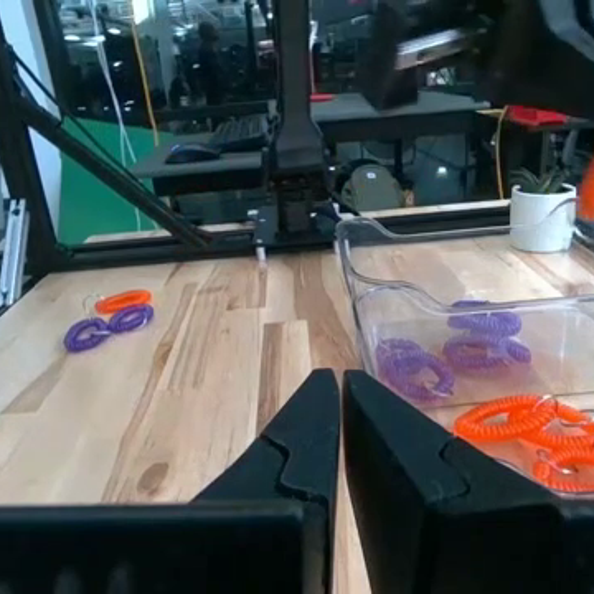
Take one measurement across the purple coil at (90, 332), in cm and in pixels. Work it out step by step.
Real span ≈ 4.7 cm
Edges: (63, 342), (108, 327)
Span in pixels = √((108 - 63)² + (342 - 327)²) = 47 px
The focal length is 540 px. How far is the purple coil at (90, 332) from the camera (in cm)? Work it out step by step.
Distance = focal length · real span / span in pixels = 540 · 4.7 / 47 = 54.0 cm
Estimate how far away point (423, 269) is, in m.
0.65
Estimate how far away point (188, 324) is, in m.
0.56
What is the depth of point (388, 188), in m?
3.44
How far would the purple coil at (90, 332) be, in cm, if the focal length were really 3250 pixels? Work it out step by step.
Distance = focal length · real span / span in pixels = 3250 · 4.7 / 47 = 325.0 cm
